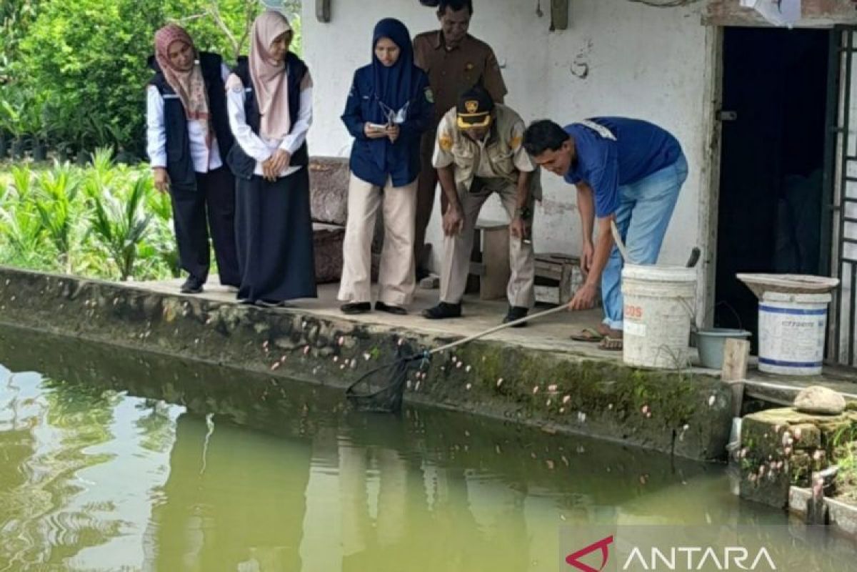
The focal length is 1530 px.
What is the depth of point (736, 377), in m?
7.453
